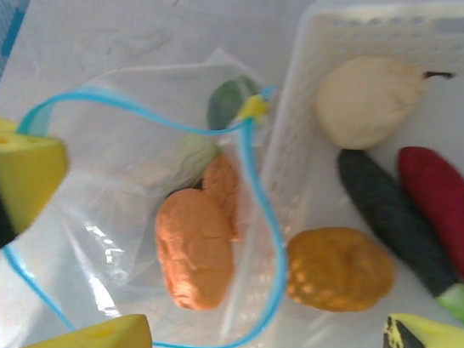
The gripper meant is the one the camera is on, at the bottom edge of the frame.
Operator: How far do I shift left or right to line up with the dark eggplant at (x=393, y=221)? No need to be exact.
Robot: Approximately 10 centimeters to the right.
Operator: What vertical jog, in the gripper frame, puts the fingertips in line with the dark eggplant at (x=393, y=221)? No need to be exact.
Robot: You'd move 5 centimeters down.
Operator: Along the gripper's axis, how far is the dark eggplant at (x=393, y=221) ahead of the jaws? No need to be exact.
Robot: The dark eggplant at (x=393, y=221) is 15 centimeters ahead.
